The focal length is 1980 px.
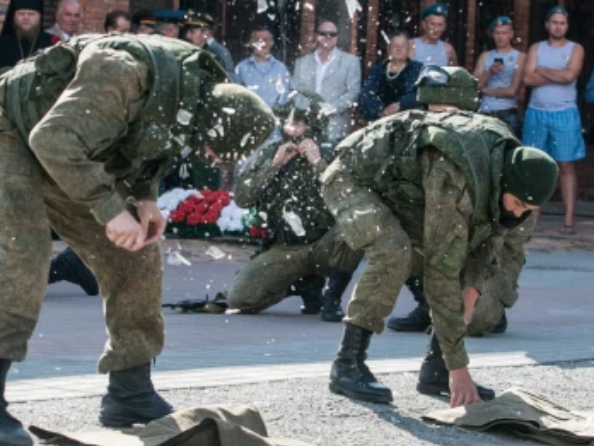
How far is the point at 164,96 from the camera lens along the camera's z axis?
665cm

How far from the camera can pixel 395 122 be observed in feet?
27.7

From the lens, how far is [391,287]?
27.7 feet

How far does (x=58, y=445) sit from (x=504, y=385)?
294 centimetres

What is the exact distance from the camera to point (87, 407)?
25.4ft

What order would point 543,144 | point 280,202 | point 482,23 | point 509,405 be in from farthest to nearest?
point 482,23, point 543,144, point 280,202, point 509,405

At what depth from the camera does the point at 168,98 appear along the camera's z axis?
667 centimetres

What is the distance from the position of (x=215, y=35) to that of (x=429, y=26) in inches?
125

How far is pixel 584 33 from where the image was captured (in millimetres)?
27566

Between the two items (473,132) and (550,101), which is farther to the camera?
(550,101)

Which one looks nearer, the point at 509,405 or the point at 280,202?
the point at 509,405

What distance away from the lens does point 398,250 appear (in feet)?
27.5

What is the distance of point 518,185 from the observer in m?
7.77

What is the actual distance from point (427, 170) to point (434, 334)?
96 cm

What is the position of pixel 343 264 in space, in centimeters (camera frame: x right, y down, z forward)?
(28, 24, 1173)

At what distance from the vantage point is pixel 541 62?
20.3 meters

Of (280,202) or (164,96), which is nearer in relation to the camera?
(164,96)

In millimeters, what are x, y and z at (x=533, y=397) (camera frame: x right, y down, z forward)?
(966, 711, 8130)

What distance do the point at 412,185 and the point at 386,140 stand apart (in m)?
0.24

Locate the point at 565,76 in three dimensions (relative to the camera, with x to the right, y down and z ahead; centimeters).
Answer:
(273, -149, 2017)

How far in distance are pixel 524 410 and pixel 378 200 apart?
3.94 ft

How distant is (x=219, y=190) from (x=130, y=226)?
36.0 ft

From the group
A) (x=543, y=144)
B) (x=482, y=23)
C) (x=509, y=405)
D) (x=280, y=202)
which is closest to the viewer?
(x=509, y=405)
